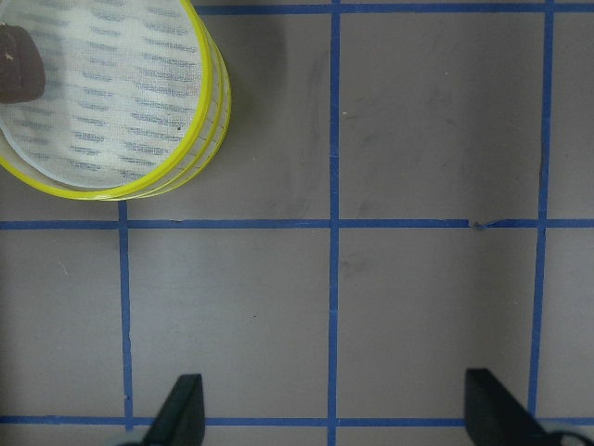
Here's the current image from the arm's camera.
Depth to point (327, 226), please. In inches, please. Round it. That's 20 inches.
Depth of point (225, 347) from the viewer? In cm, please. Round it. Roughly 51 centimeters.
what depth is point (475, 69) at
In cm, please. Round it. Approximately 48 centimeters.
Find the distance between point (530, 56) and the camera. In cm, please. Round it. Looks like 48 centimeters.
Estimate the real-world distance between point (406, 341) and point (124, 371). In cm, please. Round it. Roughly 34 centimeters.
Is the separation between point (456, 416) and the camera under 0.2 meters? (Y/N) N
